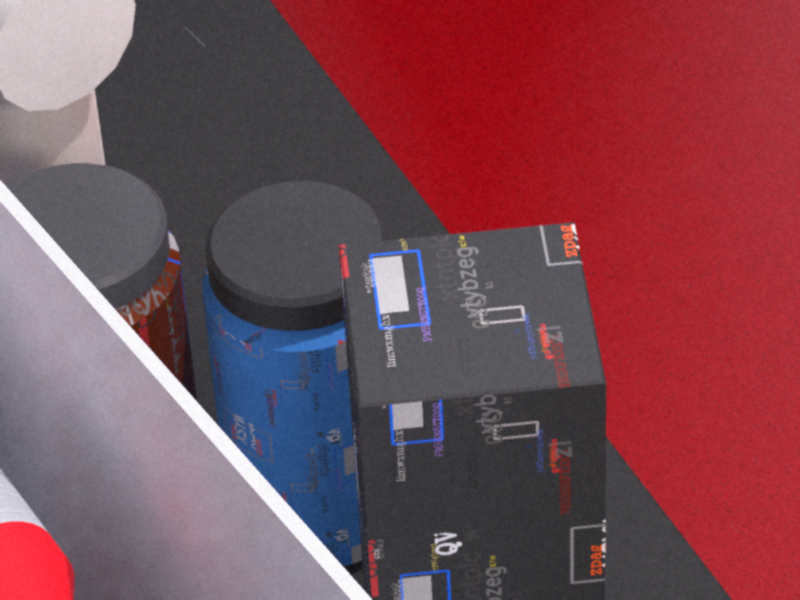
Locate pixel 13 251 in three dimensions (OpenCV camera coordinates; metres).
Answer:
(-0.116, -0.015, 0.950)

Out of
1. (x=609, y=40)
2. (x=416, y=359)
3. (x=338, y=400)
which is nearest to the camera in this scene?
(x=416, y=359)

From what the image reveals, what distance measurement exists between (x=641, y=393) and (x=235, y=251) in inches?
41.95

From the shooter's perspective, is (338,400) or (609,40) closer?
(338,400)

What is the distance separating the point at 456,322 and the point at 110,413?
106 mm

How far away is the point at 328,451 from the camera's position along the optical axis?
42.29 inches

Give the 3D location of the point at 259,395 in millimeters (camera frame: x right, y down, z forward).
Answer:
(-47, 32, 1058)

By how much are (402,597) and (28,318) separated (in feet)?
0.468

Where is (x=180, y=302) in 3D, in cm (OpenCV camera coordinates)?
(-7.2, 0.1, 104.6)

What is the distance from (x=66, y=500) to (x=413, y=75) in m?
1.333

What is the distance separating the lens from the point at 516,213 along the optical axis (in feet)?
7.268

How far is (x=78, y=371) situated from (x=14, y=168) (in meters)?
0.175

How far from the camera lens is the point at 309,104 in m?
1.304

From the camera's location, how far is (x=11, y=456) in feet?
3.455

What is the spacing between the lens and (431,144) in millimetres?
2271

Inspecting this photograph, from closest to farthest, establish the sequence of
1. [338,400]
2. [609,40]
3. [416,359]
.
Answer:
1. [416,359]
2. [338,400]
3. [609,40]

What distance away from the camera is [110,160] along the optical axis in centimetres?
128.4

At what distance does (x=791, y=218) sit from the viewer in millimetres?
2200

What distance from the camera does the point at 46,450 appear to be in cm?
101.3

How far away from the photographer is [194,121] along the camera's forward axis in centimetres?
129.9

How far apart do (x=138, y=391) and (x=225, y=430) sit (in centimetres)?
18.8

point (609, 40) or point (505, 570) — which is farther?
point (609, 40)
